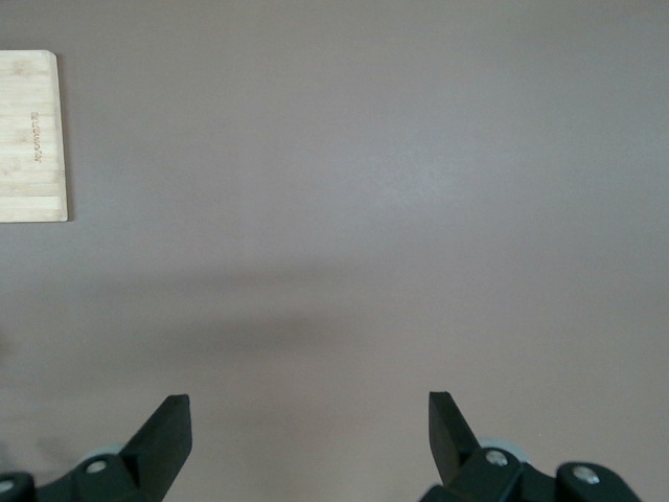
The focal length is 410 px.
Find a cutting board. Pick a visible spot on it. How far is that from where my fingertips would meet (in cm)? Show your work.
Where the fingertips would meet: at (310, 400), depth ≈ 16.4 cm
Cutting board: at (31, 130), depth ≈ 57.1 cm
Forward = object depth - fingertip depth = 57.1 - 16.4 = 40.7 cm
Right of the fingertips ≈ -42.4 cm
Down from the fingertips ≈ -23.4 cm
Straight-line distance = sqrt(forward^2 + right^2 + down^2) = sqrt(40.7^2 + (-42.4)^2 + (-23.4)^2) = 63.3 cm
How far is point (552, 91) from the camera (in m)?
0.565
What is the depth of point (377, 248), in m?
0.590
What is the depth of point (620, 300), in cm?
58.8
